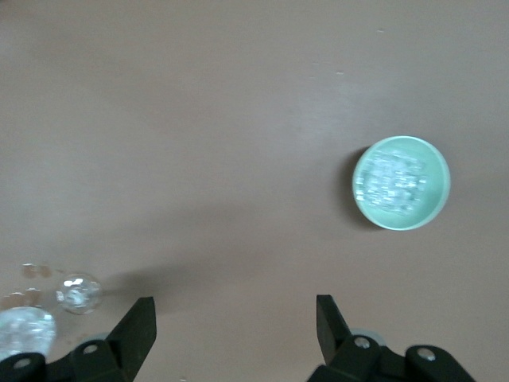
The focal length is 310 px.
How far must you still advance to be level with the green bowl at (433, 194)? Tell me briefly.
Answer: Estimated 0.291 m.
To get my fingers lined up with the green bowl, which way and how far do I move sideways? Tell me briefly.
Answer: Maybe 0.276 m to the right.
